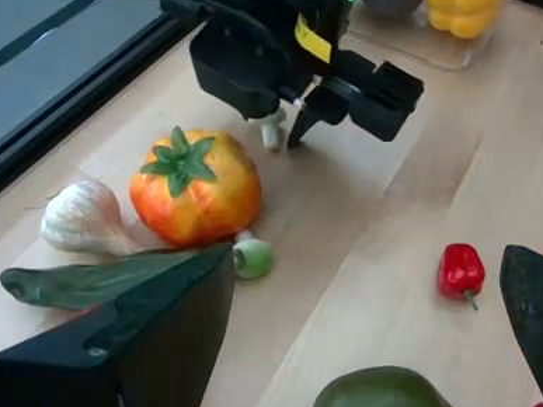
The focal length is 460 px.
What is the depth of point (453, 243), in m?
0.305
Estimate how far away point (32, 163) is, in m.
0.343
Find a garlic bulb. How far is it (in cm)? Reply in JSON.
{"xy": [82, 215], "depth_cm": 27.9}
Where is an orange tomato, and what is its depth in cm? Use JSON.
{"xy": [194, 188], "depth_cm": 27.0}
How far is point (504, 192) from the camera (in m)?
0.351
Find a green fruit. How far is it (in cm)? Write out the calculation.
Position in the image: (382, 399)
Edge pixels: (316, 399), (445, 399)
Apparent size = 445 - 316 = 129 px
Actual size ~ 6.7 cm
Distance = focal length * actual size / apparent size = 460 * 6.7 / 129 = 23.9 cm
